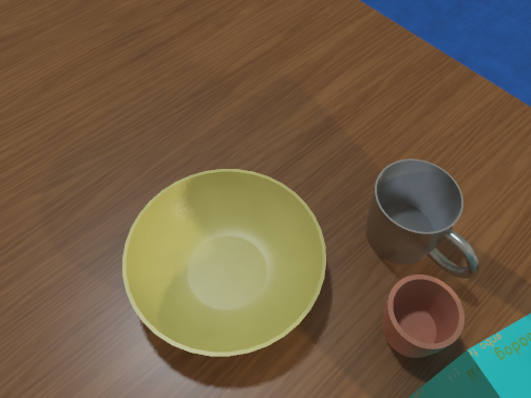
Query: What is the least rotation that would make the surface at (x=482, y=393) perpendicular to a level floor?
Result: 0 degrees.
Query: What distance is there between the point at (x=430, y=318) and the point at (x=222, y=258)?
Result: 18.5cm.
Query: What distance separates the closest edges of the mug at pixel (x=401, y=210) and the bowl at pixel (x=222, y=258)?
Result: 4.6cm.
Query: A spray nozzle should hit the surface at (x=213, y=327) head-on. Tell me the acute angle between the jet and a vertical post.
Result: 35 degrees.
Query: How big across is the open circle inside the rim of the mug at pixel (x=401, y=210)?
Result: 6.9cm.
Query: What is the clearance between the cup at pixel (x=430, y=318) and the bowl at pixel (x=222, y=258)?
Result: 5.1cm.
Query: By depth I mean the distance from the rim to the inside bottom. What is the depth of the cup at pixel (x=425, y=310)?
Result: 4.2cm.
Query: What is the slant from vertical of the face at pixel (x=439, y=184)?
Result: 2 degrees.
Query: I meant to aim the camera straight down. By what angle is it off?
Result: 31 degrees.
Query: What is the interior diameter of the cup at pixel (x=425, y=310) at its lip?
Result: 5.0cm.
